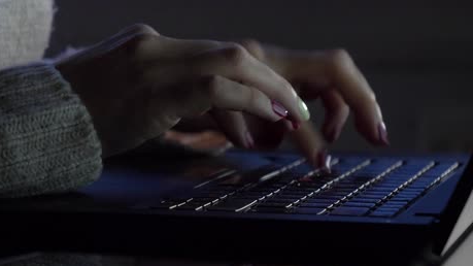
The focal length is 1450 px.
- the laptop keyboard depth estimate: 69.0 centimeters.
